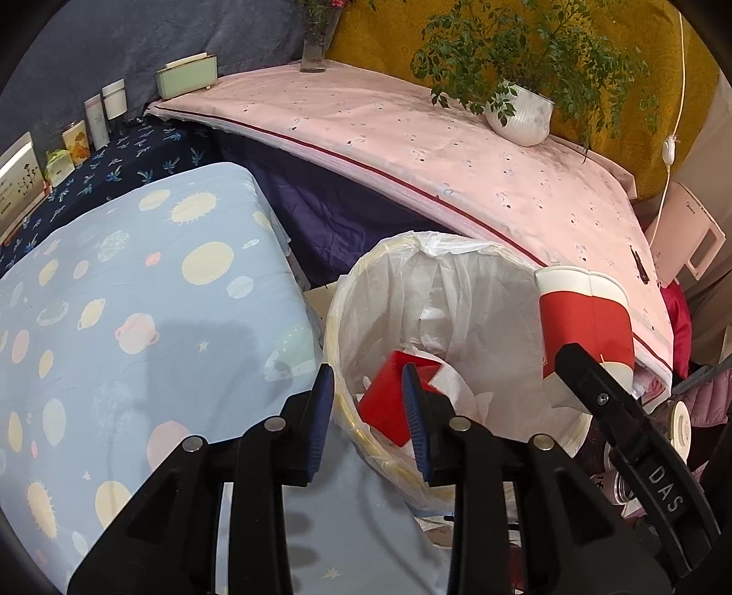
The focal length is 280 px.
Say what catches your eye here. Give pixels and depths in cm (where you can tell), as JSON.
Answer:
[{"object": "red card", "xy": [386, 405]}, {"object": "trash bin", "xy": [347, 293], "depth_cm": 21.8}, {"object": "blue planet-print cloth", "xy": [137, 298], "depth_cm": 20.0}]

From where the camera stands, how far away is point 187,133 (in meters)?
0.522

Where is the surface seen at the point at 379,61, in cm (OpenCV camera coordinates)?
(4.6, -89.5, 78.8)

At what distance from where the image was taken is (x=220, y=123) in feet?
1.359

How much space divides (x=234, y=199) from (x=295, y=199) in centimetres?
38.7

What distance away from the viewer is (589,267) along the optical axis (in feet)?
0.867

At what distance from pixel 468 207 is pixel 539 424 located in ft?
0.814

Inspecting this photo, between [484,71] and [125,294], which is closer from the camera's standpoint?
[125,294]

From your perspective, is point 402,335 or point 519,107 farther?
point 519,107

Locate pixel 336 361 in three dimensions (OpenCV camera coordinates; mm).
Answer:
(-20, 42, 182)

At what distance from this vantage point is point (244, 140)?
1.958 feet

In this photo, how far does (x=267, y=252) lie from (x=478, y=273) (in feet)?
0.733

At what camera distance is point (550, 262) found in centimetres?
25.9

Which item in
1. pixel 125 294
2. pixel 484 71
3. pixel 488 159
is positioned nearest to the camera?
pixel 125 294

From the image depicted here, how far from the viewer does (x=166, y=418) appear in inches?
5.86

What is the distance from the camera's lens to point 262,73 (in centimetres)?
70.8

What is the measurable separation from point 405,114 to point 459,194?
0.311 meters

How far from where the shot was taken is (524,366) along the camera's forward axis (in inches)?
11.62
